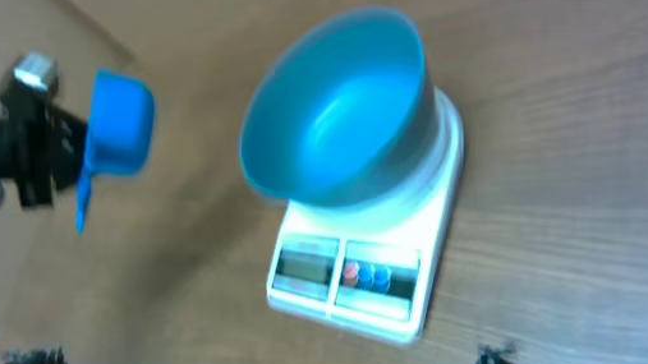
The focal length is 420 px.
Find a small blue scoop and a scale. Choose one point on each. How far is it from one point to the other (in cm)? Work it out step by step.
Small blue scoop: at (123, 107), depth: about 33.0 cm
Scale: at (355, 257), depth: about 34.0 cm
Offset in the image plane: about 22.3 cm
Depth offset = 34.0 - 33.0 = 1.0 cm
Total distance = sqrt(offset in the image plane^2 + depth offset^2) = sqrt(22.3^2 + 1.0^2) = 22.3 cm
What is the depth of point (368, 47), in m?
0.35
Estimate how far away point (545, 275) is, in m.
0.27
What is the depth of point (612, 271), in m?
0.24
